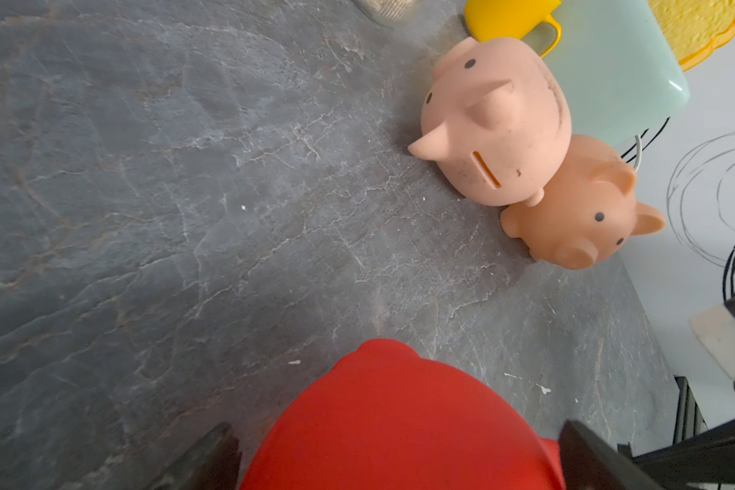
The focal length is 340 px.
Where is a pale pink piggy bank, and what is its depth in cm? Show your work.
Position in the image: (494, 140)
Opposite edges: (425, 99), (568, 143)
Apparent span = sqrt((568 - 425)^2 + (143 - 99)^2) = 150 px
Actual span: about 10.5 cm
Distance = focal length * actual span / apparent span = 340 * 10.5 / 150 = 23.8 cm
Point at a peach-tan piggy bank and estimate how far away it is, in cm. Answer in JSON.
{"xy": [587, 215], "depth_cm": 26.8}
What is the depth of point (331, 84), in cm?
23.3
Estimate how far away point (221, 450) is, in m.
0.084
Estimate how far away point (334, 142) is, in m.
0.215
